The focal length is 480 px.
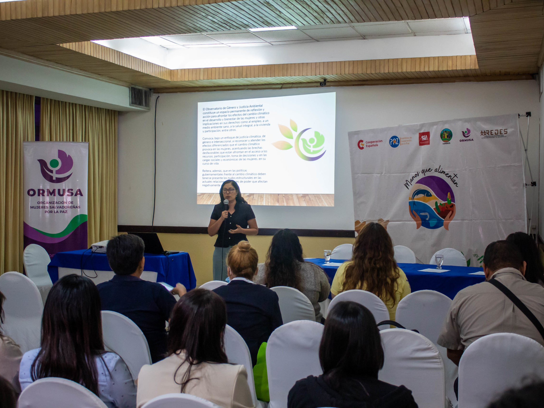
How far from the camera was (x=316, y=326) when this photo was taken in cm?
195

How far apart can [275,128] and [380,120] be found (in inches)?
53.8

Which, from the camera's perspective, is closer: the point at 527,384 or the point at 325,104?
the point at 527,384

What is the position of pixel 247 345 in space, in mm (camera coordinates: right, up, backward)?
(-113, -652, -2200)

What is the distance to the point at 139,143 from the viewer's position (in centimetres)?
716

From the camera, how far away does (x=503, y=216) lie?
189 inches

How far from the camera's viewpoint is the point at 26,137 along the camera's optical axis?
5922 millimetres

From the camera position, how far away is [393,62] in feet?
18.2

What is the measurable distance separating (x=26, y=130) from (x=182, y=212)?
2.28 metres

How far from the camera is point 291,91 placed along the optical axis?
6413 mm

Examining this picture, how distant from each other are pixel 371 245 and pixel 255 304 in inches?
43.6

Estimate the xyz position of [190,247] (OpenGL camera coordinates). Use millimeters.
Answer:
(-1178, -624, -6909)

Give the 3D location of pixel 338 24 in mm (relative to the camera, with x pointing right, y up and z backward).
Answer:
(733, 1981, -5283)

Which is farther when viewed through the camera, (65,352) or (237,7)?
(237,7)

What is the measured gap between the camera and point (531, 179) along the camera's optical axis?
5.29 meters

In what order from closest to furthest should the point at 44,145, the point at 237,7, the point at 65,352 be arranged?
1. the point at 65,352
2. the point at 237,7
3. the point at 44,145

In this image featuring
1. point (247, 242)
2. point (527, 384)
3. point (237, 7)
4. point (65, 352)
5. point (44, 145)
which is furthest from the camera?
point (44, 145)

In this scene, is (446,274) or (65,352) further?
(446,274)

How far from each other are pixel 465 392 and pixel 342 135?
4675mm

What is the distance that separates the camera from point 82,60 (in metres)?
5.32

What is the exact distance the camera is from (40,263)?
5073 millimetres

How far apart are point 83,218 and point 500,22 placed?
4.49 m

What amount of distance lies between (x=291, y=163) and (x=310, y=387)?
16.7 feet
